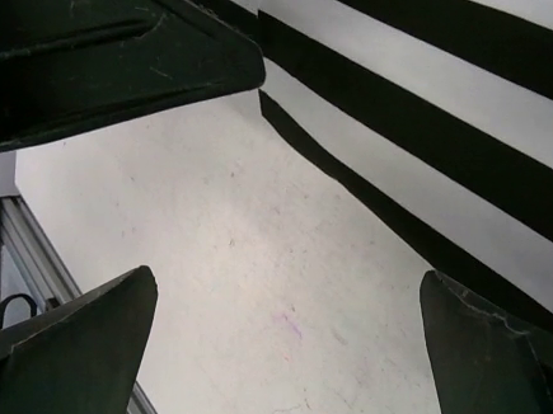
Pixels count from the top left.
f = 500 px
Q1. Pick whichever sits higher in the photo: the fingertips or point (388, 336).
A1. In the photo, the fingertips appear higher than point (388, 336).

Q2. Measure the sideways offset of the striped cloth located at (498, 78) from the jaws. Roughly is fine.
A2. 0.08 m to the right, more or less.

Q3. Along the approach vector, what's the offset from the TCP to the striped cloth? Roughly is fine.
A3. Around 0.09 m forward.

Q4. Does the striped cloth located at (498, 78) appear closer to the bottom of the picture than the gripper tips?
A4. No.

